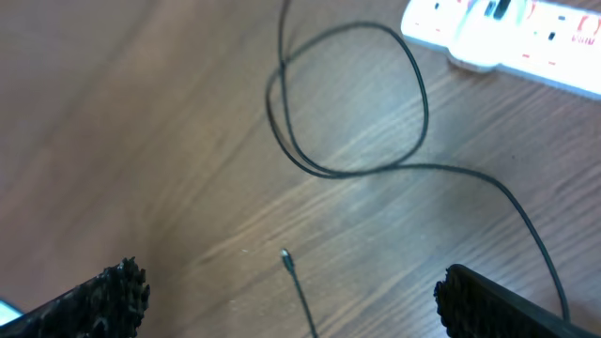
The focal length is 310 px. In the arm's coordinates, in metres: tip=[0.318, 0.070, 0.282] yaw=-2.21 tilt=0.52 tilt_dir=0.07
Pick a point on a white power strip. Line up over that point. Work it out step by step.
White power strip: pixel (532, 38)
Going straight down, the gripper lands at: (382, 188)
Offset right in the picture ≈ 0.138 m
Offset up in the picture ≈ 0.151 m
Picture right, in the arm's axes = (cos(yaw), sin(yaw)) = (cos(-2.21), sin(-2.21)) = (-0.597, -0.803)
Picture up, in the arm's axes = (-sin(yaw), cos(yaw)) = (0.803, -0.597)
Move = offset right × picture right + offset up × picture up = 0.138 × (-0.597, -0.803) + 0.151 × (0.803, -0.597) = (0.039, -0.201) m
Goal = tip + move = (0.318, 0.070) + (0.039, -0.201) = (0.357, -0.131) m
Length of the move = √(0.039² + (-0.201)²) = 0.205 m
Lined up already (within 0.02 m)? 0.205 ≥ 0.02, so no
